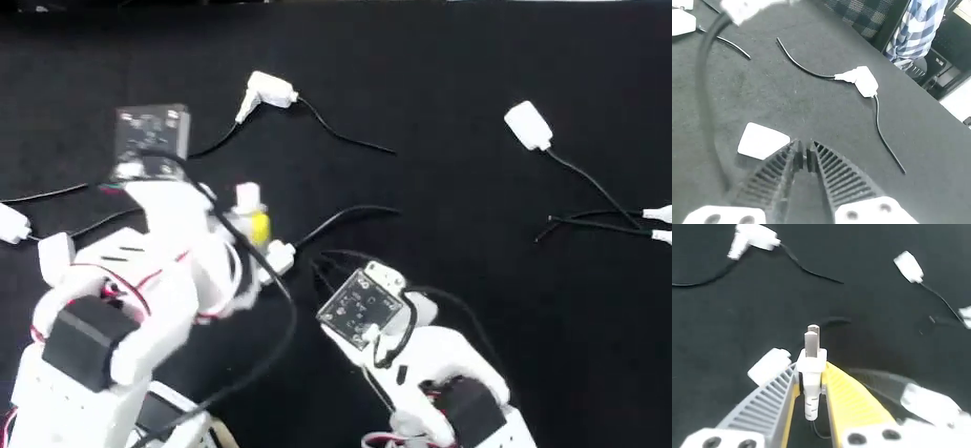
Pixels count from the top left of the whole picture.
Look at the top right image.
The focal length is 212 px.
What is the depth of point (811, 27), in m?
0.427
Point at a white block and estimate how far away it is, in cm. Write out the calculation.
Location: (762, 139)
Endpoints: (758, 159), (769, 128)
Span in the image = √((769 − 758)² + (159 − 128)²) = 33 px
True span ≈ 3.8 cm
Depth = focal length × true span ÷ span in the image = 212 × 3.8 ÷ 33 = 24.4 cm
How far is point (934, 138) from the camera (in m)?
0.367
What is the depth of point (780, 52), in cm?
34.6
